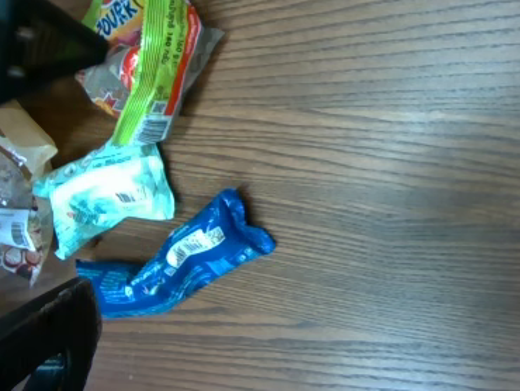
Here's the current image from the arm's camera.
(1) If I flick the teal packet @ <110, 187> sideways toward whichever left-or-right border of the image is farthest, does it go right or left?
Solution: right
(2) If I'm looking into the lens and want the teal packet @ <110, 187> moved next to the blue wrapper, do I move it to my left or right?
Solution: left
